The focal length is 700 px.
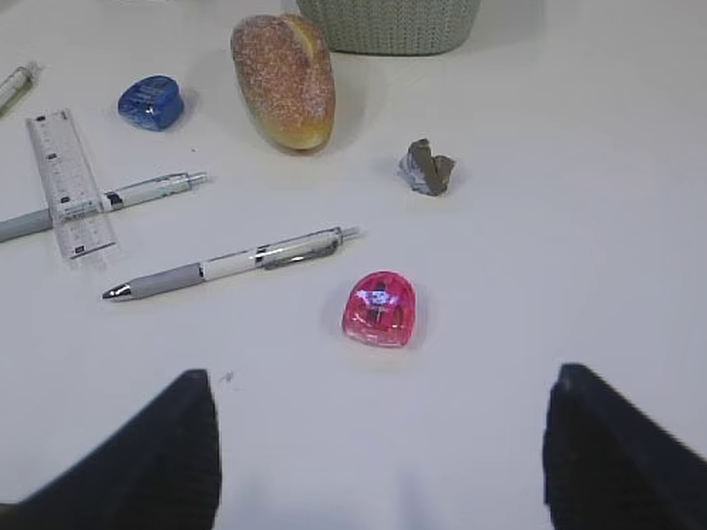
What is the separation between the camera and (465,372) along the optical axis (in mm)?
366

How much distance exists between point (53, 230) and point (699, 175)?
407 millimetres

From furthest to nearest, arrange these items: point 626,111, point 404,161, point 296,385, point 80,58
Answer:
1. point 80,58
2. point 626,111
3. point 404,161
4. point 296,385

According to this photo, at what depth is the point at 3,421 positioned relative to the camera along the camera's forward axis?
0.37 meters

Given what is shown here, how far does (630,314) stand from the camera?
380 mm

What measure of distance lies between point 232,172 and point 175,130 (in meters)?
0.06

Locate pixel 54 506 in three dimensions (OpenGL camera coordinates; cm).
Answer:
(-3.3, -2.7, -8.0)

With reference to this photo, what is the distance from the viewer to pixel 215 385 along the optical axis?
1.215 ft

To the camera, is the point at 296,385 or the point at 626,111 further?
the point at 626,111

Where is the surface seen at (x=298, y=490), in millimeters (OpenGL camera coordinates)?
(-26, -106, -336)

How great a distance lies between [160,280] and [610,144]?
0.987 ft

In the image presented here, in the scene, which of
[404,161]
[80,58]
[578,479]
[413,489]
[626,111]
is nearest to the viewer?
[578,479]

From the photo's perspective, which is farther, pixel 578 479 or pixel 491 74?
pixel 491 74

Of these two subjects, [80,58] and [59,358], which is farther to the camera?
[80,58]

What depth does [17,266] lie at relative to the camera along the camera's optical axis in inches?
16.75

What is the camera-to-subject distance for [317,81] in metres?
0.45

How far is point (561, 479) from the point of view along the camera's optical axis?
110mm

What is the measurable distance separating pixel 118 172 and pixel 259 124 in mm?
98

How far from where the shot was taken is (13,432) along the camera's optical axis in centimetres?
36.2

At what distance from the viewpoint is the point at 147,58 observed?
0.54m

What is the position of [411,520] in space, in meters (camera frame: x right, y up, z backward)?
(0.027, -0.117, -0.324)

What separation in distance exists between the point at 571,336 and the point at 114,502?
328mm

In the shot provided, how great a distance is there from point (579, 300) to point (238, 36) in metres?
0.28
